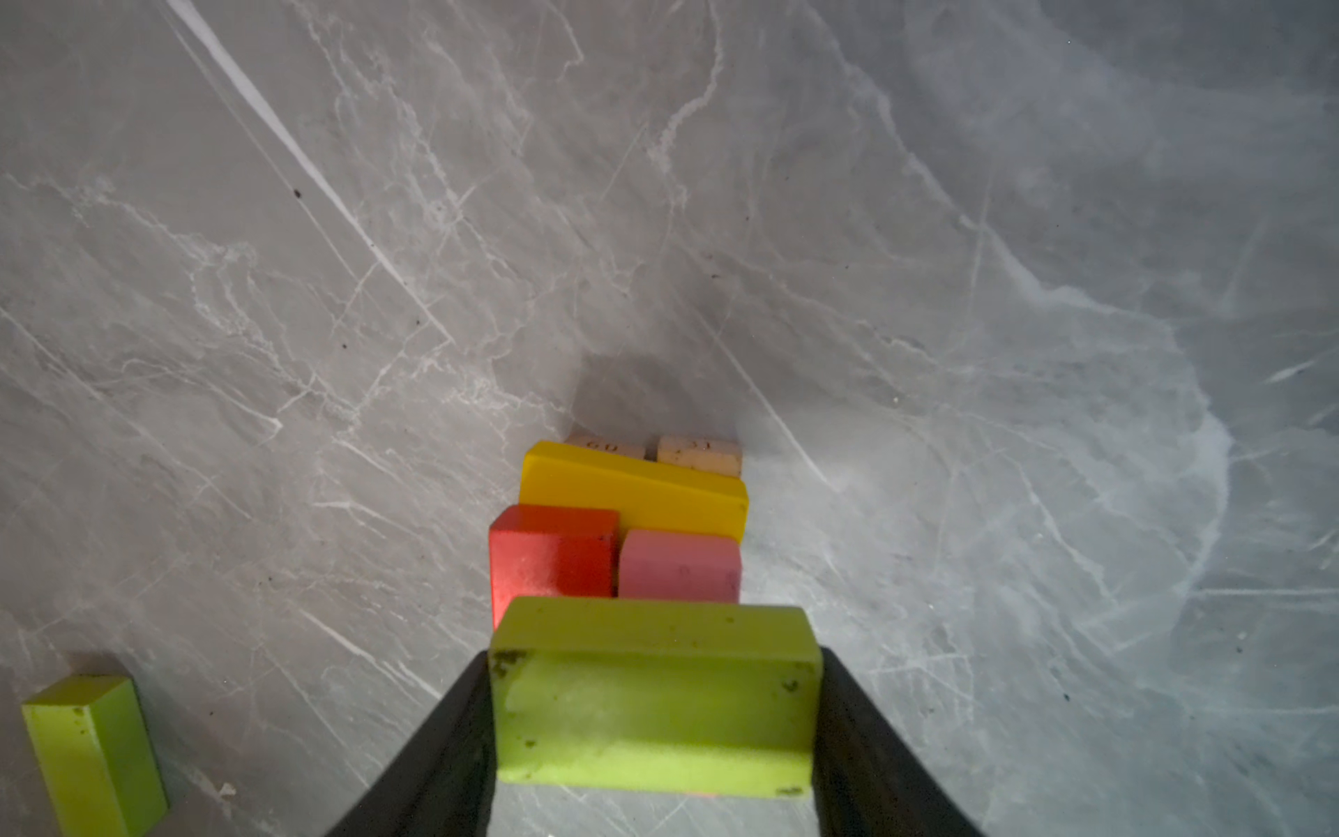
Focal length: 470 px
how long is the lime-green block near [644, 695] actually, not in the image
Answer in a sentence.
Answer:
Lengthwise, the lime-green block near [644, 695] comes in at around 6 centimeters.
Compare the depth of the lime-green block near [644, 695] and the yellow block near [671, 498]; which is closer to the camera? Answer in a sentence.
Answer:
Out of the lime-green block near [644, 695] and the yellow block near [671, 498], closest to the camera is the lime-green block.
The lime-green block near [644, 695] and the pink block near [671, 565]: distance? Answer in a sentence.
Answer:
From the lime-green block near [644, 695] to the pink block near [671, 565] it is 3 centimeters.
